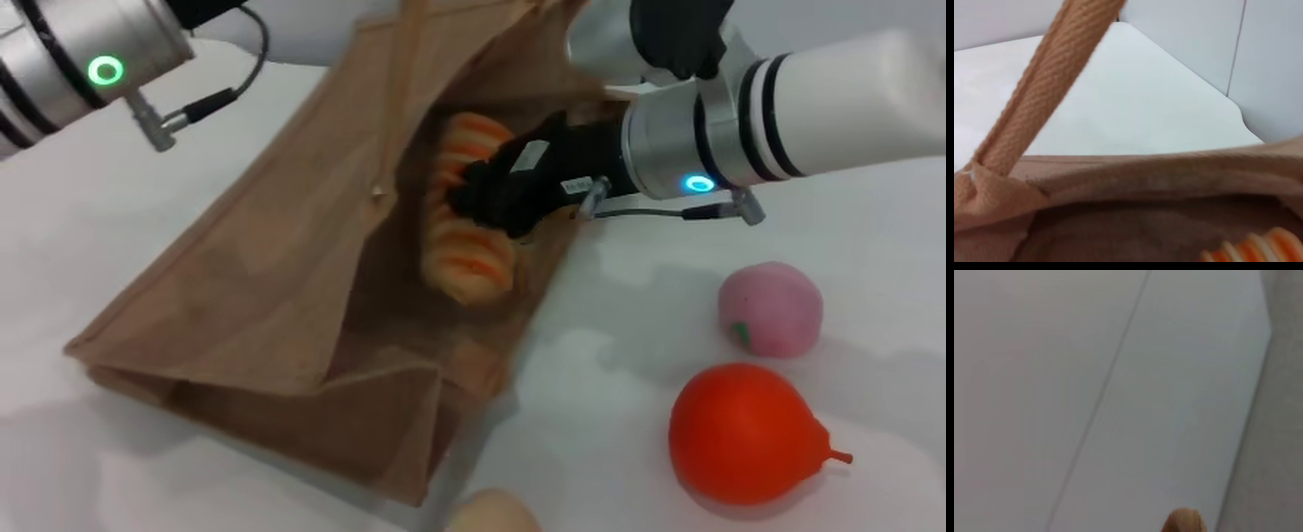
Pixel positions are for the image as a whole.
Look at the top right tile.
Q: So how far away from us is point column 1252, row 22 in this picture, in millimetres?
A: Approximately 407 millimetres.
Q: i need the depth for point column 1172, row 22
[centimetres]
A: Approximately 57.1 centimetres.
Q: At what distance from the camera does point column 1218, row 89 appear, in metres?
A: Approximately 0.502 metres.
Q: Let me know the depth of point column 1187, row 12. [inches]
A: Approximately 20.7 inches.
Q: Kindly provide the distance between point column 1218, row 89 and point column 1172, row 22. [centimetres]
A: Approximately 15.4 centimetres.
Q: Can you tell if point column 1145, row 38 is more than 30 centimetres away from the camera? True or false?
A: True.
